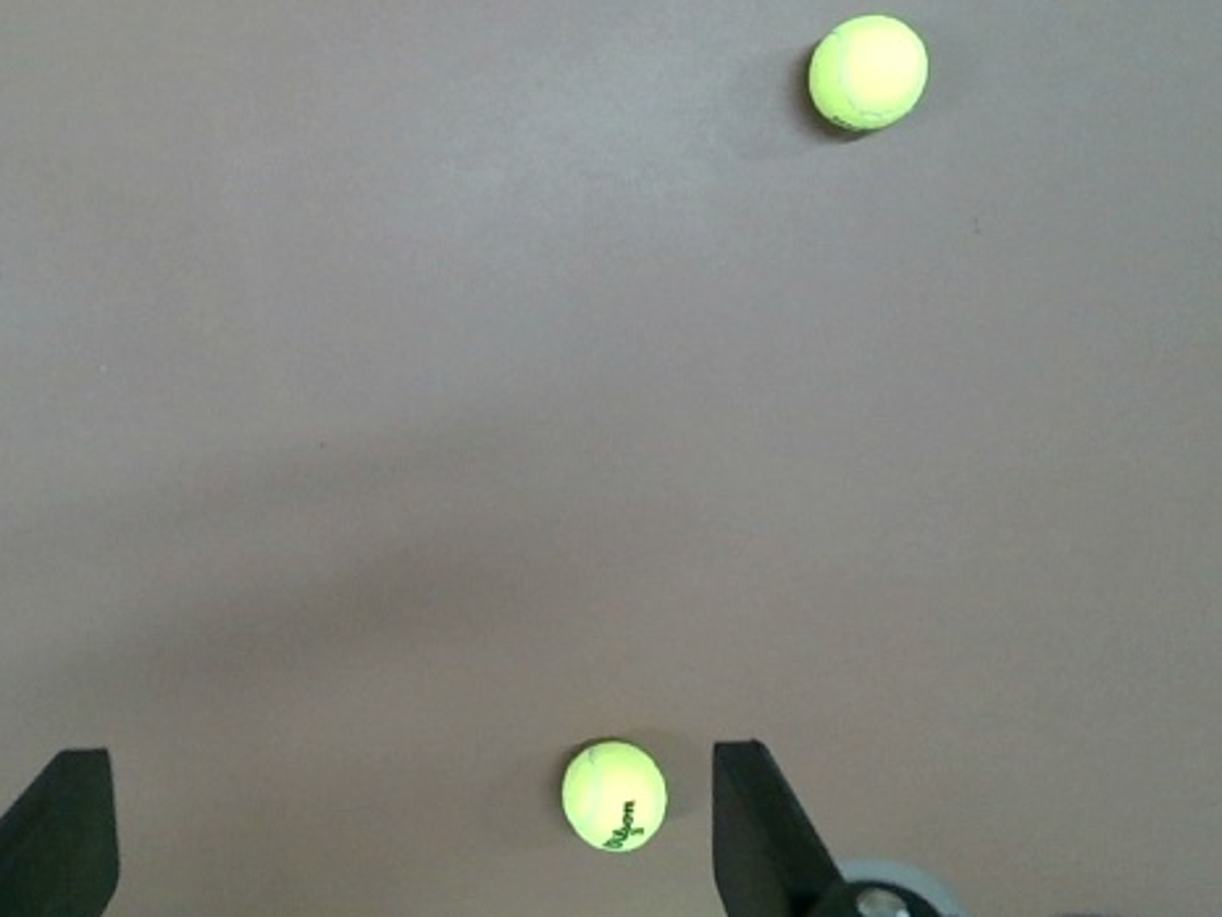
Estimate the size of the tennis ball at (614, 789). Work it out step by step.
Physical size ≈ 6.5 cm
Edges: (614, 742), (614, 849)
Size in pixels = 849 − 742 = 107 px
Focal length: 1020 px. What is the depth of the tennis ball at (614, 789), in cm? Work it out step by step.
Distance = focal length × physical size ÷ size in pixels = 1020 × 6.5 ÷ 107 = 62.0 cm
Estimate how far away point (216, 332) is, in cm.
66.3
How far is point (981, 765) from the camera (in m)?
0.696
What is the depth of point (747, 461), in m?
0.669
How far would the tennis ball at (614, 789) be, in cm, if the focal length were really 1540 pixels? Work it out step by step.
Distance = focal length × physical size ÷ size in pixels = 1540 × 6.5 ÷ 107 = 93.6 cm
